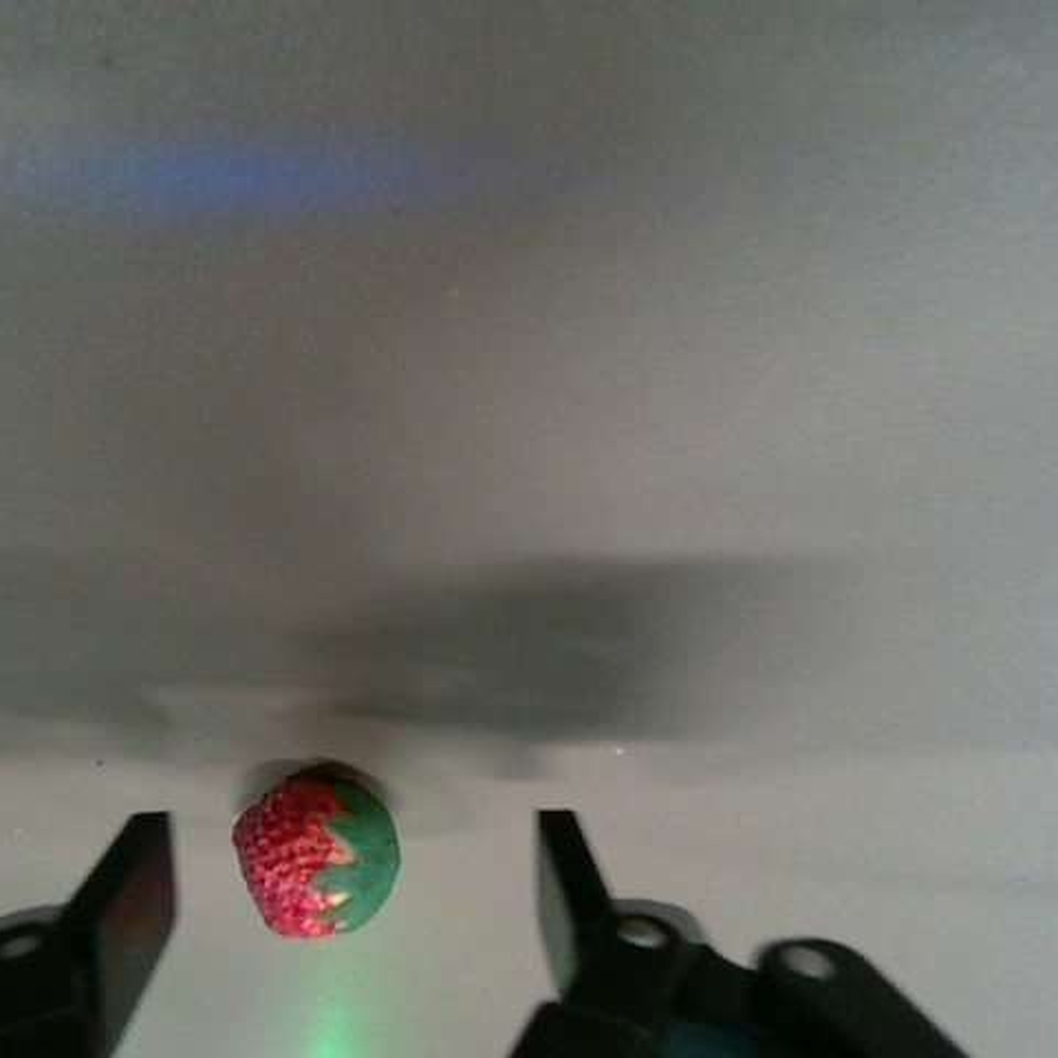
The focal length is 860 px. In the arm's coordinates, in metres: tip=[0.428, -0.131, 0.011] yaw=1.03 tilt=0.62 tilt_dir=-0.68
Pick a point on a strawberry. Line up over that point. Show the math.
Strawberry: at (320, 854)
Going straight down, the gripper lands at: (367, 755)
Gap right in the picture ≈ -0.008 m
Gap up in the picture ≈ -0.007 m
Picture right, in the arm's axes = (cos(yaw), sin(yaw)) = (cos(1.03), sin(1.03)) = (0.515, 0.857)
Picture up, in the arm's axes = (-sin(yaw), cos(yaw)) = (-0.857, 0.515)
Move = gap right × picture right + gap up × picture up = -0.008 × (0.515, 0.857) + (-0.007) × (-0.857, 0.515) = (0.002, -0.010) m
New position = tip + move = (0.428, -0.131) + (0.002, -0.010) = (0.430, -0.141) m
Distance to move = √(0.002² + (-0.010)²) = 0.010 m
Lined up to begin with (within 0.02 m)? 0.010 < 0.02, so yes
